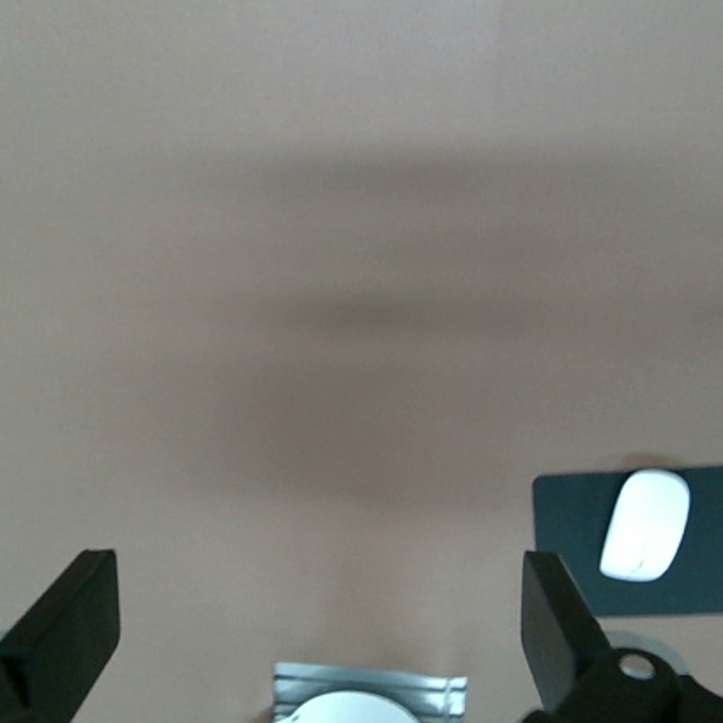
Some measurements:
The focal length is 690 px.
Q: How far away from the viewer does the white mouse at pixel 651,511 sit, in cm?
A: 56.9
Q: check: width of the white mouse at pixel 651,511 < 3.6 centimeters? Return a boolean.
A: False
